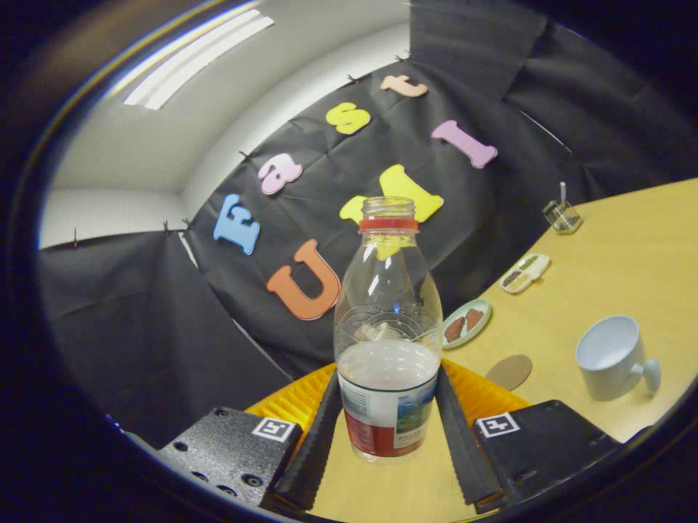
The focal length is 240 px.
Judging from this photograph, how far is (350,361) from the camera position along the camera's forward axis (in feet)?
0.332

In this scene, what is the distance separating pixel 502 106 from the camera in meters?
0.738

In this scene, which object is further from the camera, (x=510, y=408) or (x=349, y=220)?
(x=349, y=220)

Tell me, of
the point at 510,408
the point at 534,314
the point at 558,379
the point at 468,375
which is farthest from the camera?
the point at 534,314

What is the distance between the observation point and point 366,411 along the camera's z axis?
0.095 metres

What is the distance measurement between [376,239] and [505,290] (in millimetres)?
645

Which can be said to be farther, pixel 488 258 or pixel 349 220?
pixel 349 220

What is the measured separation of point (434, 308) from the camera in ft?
0.337

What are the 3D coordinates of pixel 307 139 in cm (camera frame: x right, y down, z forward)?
(-24.2, -72.3, 108.1)

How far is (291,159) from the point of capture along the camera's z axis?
3.581ft

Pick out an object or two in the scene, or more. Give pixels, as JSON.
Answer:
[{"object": "table", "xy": [640, 254]}]

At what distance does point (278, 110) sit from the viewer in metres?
1.292

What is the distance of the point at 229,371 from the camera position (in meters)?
0.794

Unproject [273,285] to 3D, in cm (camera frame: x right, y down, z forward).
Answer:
(-33.9, 12.1, 102.6)

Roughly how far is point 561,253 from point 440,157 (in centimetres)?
64.2

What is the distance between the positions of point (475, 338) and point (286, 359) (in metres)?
0.838

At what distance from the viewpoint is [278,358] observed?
3.255 feet

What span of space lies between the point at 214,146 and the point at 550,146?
2333mm
